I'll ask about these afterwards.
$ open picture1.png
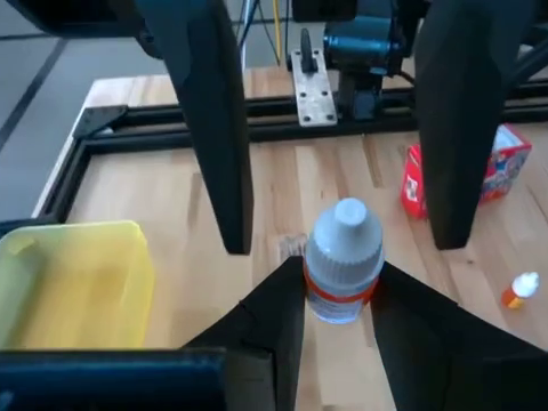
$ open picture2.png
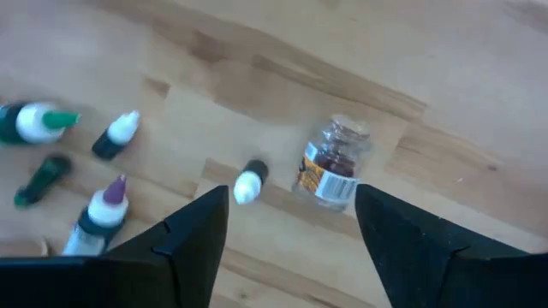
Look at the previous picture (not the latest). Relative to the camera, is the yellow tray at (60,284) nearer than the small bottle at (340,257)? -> no
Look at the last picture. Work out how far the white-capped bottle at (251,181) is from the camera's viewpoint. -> 18.7 centimetres
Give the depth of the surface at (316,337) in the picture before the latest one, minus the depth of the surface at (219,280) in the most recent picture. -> 6.9 centimetres
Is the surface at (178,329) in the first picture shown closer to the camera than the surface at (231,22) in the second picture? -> no
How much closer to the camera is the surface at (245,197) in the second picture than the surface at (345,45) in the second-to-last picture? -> 20.4 centimetres
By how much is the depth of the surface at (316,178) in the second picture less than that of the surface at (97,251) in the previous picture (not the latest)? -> 19.8 centimetres
